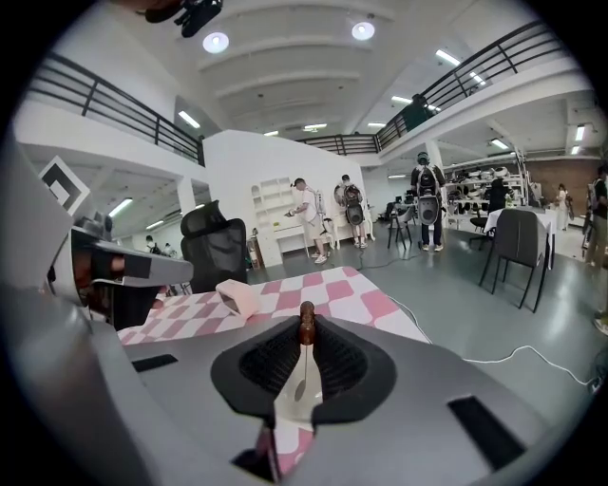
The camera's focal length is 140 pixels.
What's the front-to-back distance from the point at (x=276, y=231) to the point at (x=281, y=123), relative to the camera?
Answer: That's about 3.13 m.
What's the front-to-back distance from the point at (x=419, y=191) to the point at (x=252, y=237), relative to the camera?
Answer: That's about 1.50 m.
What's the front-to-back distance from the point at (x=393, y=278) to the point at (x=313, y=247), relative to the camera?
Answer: That's about 2.35 m.
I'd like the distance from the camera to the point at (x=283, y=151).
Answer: Close to 3.31 m.
